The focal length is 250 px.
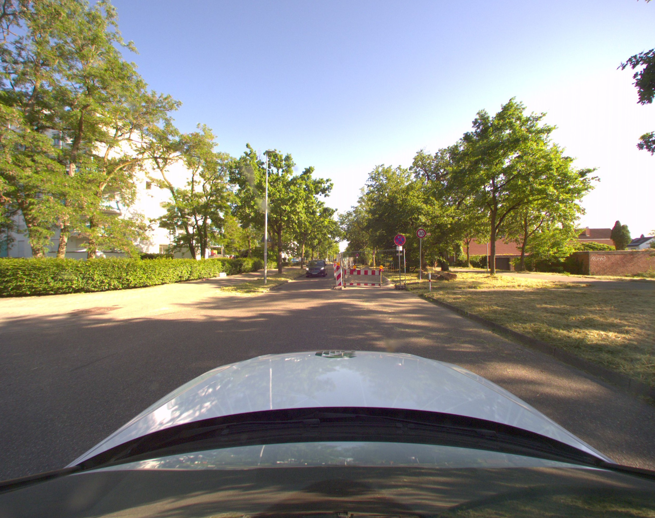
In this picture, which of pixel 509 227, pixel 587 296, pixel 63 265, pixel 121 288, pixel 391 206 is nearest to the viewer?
pixel 587 296

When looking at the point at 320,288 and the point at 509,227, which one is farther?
the point at 509,227

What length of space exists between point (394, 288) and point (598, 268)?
21.8 m

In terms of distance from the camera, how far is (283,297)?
34.7ft

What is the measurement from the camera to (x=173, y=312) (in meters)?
8.04

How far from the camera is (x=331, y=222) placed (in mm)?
39597

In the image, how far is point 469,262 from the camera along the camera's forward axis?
34352mm

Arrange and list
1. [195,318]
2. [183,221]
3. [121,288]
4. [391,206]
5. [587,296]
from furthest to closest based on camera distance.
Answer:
[183,221] > [391,206] > [121,288] > [587,296] > [195,318]

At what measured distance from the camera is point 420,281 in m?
14.1

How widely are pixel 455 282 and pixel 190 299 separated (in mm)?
13627

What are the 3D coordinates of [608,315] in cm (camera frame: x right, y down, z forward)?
(612, 127, 542)

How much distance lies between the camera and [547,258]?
77.5 ft

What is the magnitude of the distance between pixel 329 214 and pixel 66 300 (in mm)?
27931

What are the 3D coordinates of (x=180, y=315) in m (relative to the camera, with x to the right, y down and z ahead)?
(-4.64, 1.74, 7.51)

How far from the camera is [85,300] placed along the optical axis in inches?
389

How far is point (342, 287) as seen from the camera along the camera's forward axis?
13295mm

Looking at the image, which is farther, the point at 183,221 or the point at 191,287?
the point at 183,221

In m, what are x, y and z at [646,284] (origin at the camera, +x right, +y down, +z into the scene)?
(15.55, 1.33, 12.12)

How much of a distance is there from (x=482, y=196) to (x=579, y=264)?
16.3 metres

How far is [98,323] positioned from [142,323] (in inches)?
49.8

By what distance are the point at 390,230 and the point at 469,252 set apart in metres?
24.3

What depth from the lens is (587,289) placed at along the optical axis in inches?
405

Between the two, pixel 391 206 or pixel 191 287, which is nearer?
pixel 191 287
